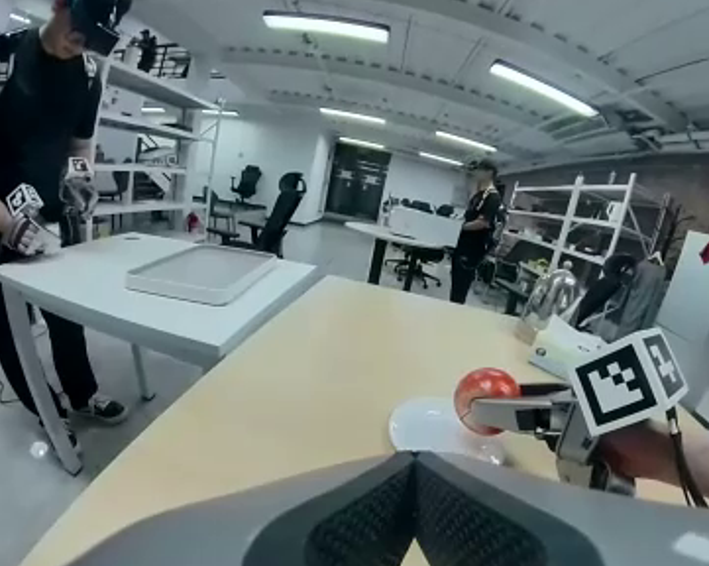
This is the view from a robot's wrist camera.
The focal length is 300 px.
**Question:** Quick one: depth of the point at (643, 105), in cm? Digits only.
**Answer:** 180.4

**Question:** Estimate the true distance between the point at (572, 380) and the point at (142, 283). I need it in cm. Digits only.
**Answer:** 75.8

**Question:** Estimate the camera's range to the point at (572, 380). I need it in cm. Digits only.
**Answer:** 19.1

**Question:** From this vantage point, how far off is the point at (142, 283), in cm? Digits only.
**Answer:** 59.7

**Question:** I'd like the distance from the camera to the point at (279, 376). I need it in cm. Digits only.
**Answer:** 42.4

